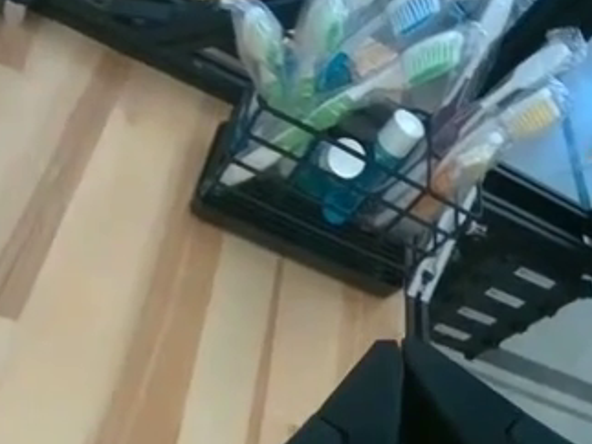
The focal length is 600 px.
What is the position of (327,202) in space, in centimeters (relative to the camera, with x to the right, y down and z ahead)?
(2.1, -1.2, 38.6)

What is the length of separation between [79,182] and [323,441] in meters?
0.327

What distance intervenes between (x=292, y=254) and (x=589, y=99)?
3108 mm

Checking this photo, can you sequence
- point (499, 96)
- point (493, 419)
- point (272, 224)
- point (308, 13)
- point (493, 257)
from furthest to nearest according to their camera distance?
point (493, 257)
point (272, 224)
point (499, 96)
point (308, 13)
point (493, 419)

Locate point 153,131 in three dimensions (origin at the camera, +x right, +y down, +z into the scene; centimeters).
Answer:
(-9.4, -6.0, 41.2)

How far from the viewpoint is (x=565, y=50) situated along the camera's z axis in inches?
11.83

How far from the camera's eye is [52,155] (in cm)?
36.5

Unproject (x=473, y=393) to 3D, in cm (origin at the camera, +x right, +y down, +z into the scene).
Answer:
(2.4, 2.3, 7.8)

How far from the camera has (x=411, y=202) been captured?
363 millimetres

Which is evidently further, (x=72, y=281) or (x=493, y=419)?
(x=72, y=281)

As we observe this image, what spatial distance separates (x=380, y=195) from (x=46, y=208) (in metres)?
0.193

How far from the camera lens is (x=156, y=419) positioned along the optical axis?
30.3cm

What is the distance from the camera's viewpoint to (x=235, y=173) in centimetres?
36.5

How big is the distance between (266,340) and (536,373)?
64.41 inches

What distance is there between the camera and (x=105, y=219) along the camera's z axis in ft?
1.167

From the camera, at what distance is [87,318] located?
0.318 meters

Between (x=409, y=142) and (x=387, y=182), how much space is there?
29 mm

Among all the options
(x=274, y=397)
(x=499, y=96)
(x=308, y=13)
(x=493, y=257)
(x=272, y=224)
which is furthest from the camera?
(x=493, y=257)

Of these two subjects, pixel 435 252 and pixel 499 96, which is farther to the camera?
pixel 435 252

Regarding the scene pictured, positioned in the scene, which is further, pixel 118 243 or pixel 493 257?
pixel 493 257

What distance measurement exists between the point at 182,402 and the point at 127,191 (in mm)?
135

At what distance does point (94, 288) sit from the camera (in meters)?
0.329

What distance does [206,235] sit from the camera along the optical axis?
383 millimetres
